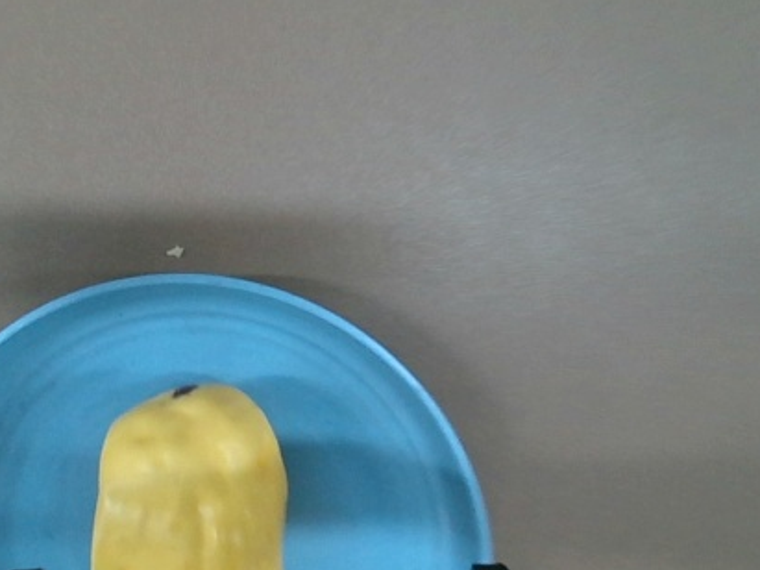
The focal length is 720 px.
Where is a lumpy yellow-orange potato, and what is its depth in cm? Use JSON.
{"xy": [185, 557], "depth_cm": 19.9}
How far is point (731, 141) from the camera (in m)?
0.234
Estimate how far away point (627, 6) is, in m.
0.230
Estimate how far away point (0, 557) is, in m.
0.251
